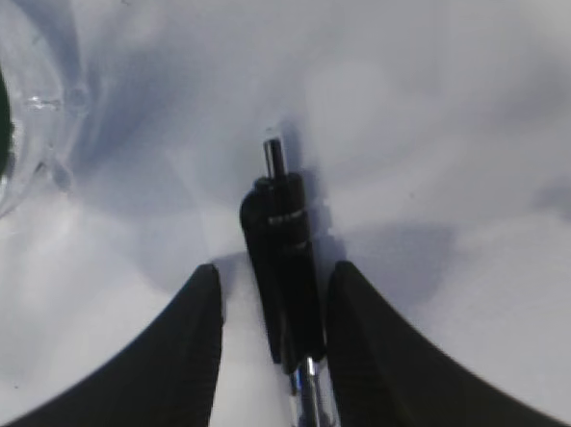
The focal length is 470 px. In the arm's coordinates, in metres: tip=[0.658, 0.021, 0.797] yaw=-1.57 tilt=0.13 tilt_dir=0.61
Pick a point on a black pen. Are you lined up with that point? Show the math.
Black pen: pixel (283, 245)
Spot straight below the gripper: (271, 277)
Gap right in the picture ≈ 0.004 m
Gap up in the picture ≈ 0.012 m
Picture right, in the arm's axes = (cos(yaw), sin(yaw)) = (cos(-1.57), sin(-1.57)) = (0.001, -1.000)
Picture up, in the arm's axes = (-sin(yaw), cos(yaw)) = (1.000, 0.001)
Move = gap right × picture right + gap up × picture up = 0.004 × (0.001, -1.000) + 0.012 × (1.000, 0.001) = (0.012, -0.004) m
Goal = tip + move = (0.658, 0.021) + (0.012, -0.004) = (0.670, 0.017) m
Length of the move = √(0.012² + (-0.004)²) = 0.013 m
Lined up (within 0.02 m)? 0.013 < 0.02, so yes
